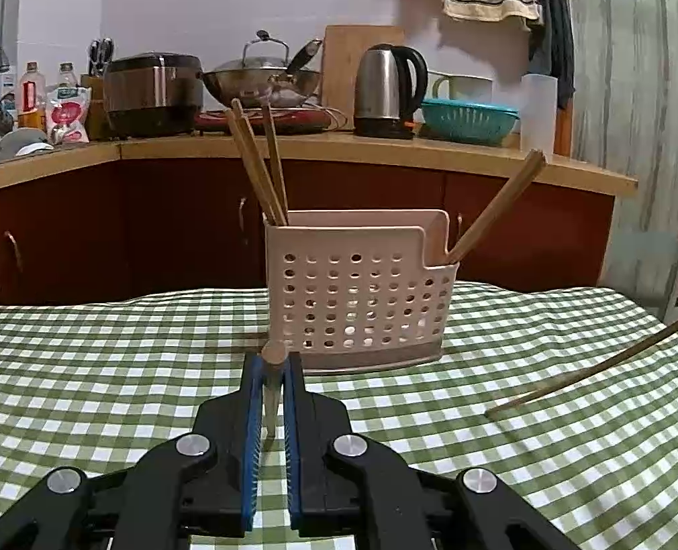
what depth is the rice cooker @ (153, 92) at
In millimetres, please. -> 917 millimetres
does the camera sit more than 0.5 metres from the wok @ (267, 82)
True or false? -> true
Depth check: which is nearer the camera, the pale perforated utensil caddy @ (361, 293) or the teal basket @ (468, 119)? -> the pale perforated utensil caddy
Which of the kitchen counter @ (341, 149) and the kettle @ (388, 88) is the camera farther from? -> the kettle
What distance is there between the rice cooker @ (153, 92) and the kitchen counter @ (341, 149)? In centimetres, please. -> 55.6 centimetres
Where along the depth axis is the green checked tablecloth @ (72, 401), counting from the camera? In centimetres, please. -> 30.6 centimetres
